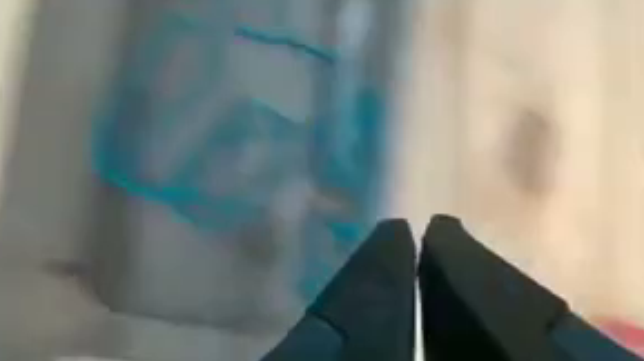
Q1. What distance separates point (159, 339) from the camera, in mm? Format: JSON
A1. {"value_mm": 293}

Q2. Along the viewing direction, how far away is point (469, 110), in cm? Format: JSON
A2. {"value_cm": 27.6}

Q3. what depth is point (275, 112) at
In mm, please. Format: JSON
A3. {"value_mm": 289}

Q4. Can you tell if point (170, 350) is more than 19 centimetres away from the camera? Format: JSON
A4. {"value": true}

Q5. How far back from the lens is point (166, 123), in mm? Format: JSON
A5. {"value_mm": 297}

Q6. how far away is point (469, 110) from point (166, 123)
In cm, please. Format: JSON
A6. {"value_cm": 12.2}

